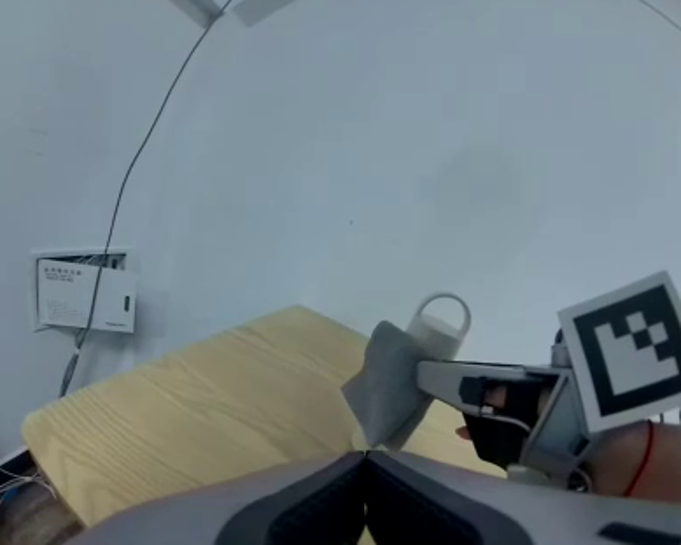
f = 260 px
The point at x=491, y=179 or the point at x=237, y=381, farther from camera? Probably the point at x=491, y=179.
From this vantage point, how far off is the point at x=527, y=190? A rough figure will do. Maybe 520 mm.
From where this photo was taken, how far away is the point at x=356, y=258? A rough figure will do. That's 653 mm.
Given the point at x=331, y=221 and the point at x=596, y=309, return the one farther from the camera. the point at x=331, y=221
Can you estimate how far the point at x=331, y=221 is from the point at x=596, y=309? A rough figure will do. Best guess: 603 mm.
